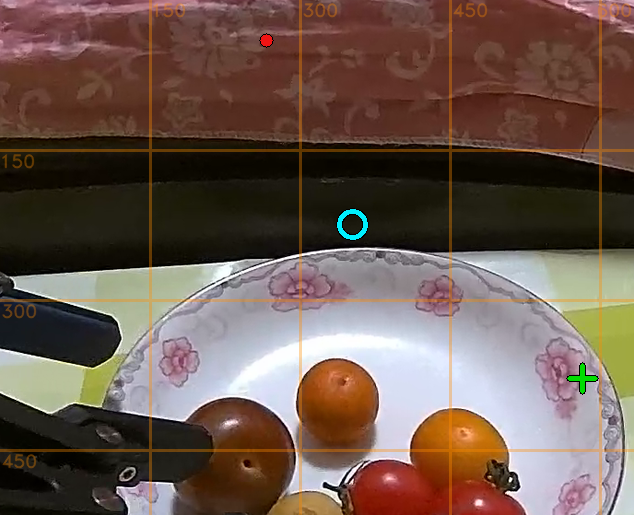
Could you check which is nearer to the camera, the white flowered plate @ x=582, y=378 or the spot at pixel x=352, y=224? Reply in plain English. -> Comparing how far the white flowered plate @ x=582, y=378 and the spot at pixel x=352, y=224 are from the camera, the nearer is the white flowered plate @ x=582, y=378.
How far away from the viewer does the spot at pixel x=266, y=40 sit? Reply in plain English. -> From the look of it, the spot at pixel x=266, y=40 is 31.1 cm from the camera.
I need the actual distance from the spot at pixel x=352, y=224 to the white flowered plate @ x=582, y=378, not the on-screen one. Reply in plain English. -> The estimated distance from the white flowered plate @ x=582, y=378 to the spot at pixel x=352, y=224 is 14.5 cm.
